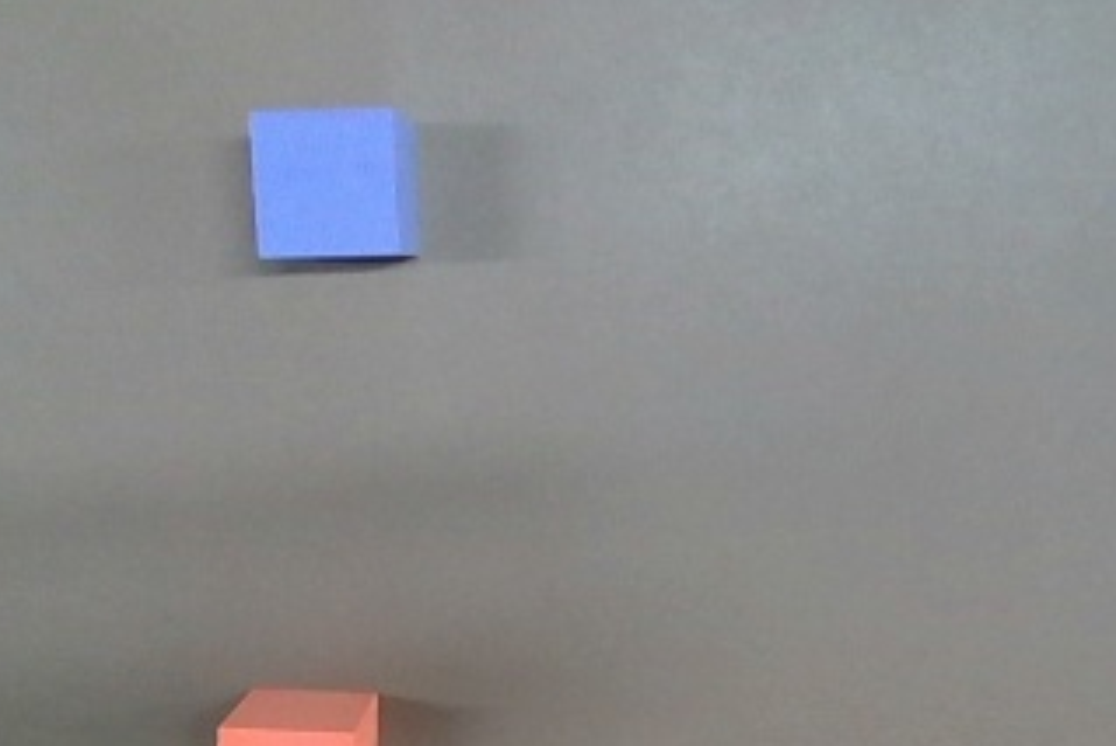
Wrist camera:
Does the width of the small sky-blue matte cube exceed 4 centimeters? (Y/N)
Y.
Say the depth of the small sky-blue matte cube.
Approximately 55.4 centimeters.
